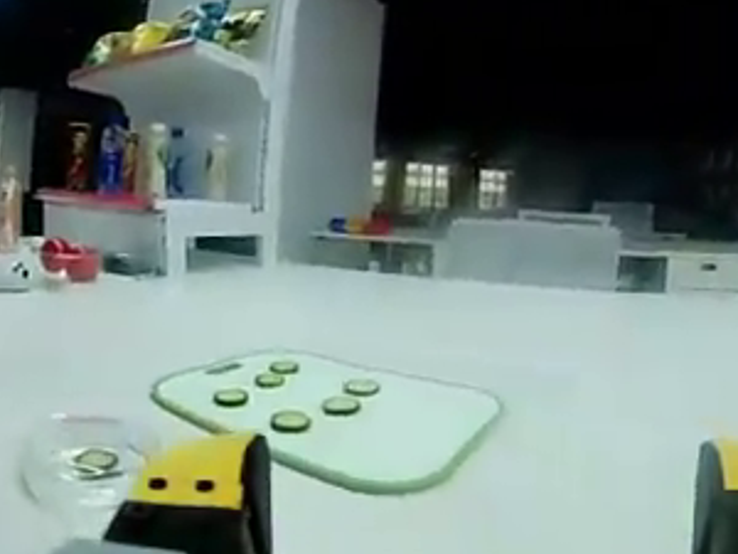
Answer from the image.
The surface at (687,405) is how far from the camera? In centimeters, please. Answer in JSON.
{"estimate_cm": 40.5}
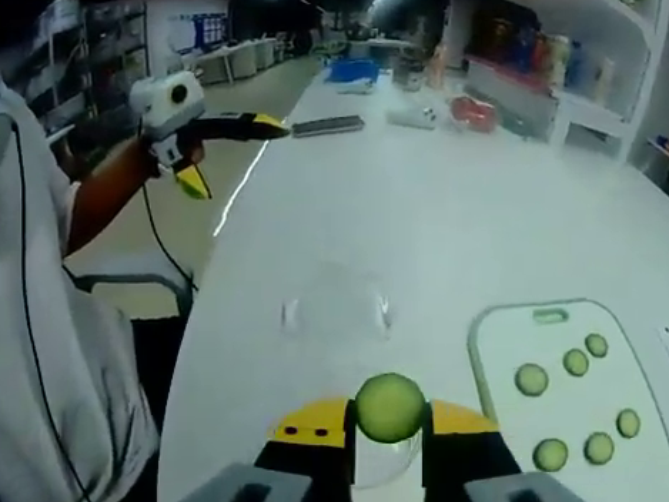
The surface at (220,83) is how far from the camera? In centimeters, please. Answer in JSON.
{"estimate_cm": 494.9}
